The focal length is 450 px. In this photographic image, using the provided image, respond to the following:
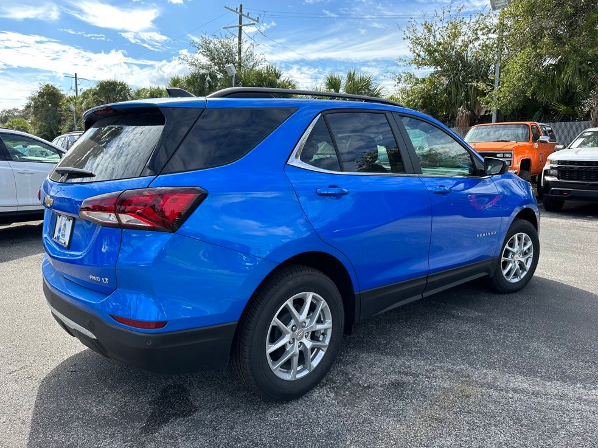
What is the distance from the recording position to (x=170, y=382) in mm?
2802

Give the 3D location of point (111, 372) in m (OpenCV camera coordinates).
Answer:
(-1.21, 0.96, 2.92)

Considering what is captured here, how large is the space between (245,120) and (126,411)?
5.66 feet

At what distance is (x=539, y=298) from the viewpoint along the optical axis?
430 centimetres

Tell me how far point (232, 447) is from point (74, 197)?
4.88ft

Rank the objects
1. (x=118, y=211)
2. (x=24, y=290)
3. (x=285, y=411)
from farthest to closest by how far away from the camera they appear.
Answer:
1. (x=24, y=290)
2. (x=285, y=411)
3. (x=118, y=211)

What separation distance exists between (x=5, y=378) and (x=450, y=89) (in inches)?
825

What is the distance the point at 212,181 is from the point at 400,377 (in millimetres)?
1701

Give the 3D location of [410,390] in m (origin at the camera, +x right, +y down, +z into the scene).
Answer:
(0.66, 0.99, 2.69)

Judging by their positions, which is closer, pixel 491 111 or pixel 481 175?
pixel 481 175

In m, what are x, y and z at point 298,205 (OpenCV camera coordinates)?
(0.00, -0.10, 2.45)

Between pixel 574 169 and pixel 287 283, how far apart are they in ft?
29.1

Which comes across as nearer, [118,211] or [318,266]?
[118,211]

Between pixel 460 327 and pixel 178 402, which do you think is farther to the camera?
pixel 460 327

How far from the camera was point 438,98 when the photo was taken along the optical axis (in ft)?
69.2

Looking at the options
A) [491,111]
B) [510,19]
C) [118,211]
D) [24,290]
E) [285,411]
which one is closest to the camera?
[118,211]

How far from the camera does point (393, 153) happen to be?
3185mm

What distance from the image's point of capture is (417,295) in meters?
3.30

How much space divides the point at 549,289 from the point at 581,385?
201 cm

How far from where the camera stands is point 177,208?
2081mm

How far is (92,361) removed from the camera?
3.07 metres

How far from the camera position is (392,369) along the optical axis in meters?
2.93

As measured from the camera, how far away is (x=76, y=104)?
48053 mm
